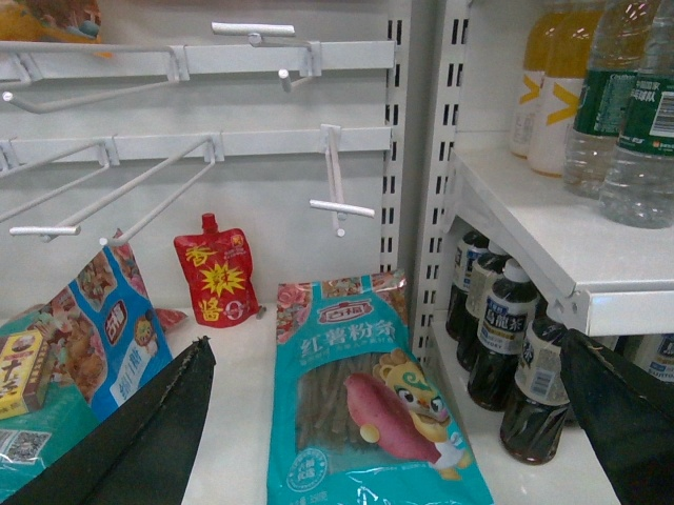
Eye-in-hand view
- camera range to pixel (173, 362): 3.5 in
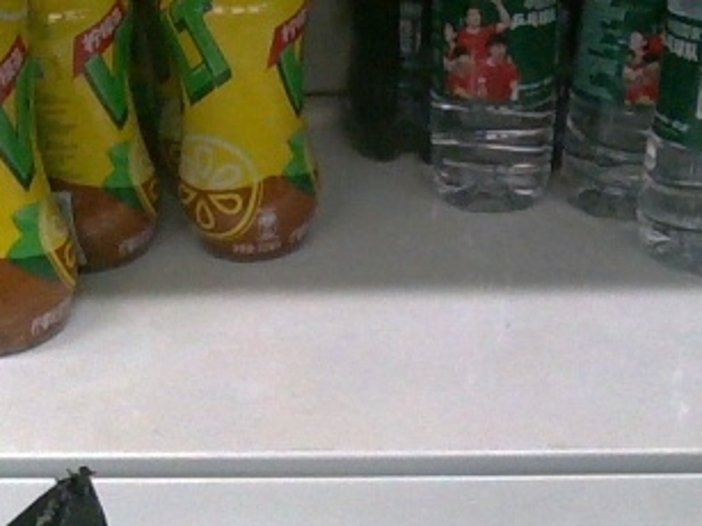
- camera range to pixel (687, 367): 14.1 in
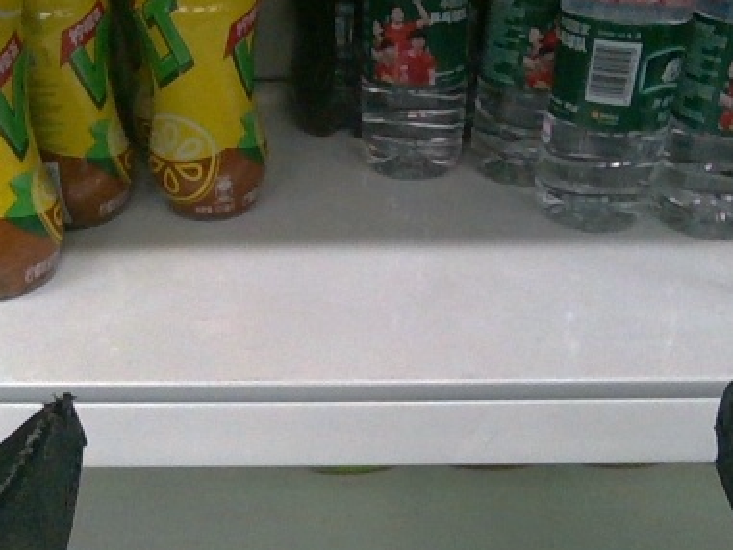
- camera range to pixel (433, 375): 12.8 in
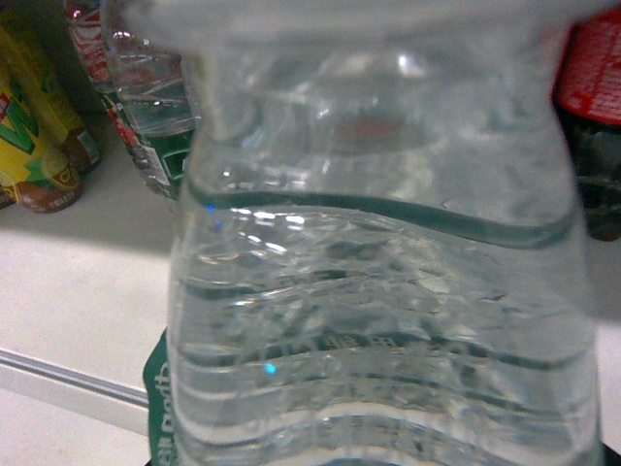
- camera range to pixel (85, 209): 16.1 in
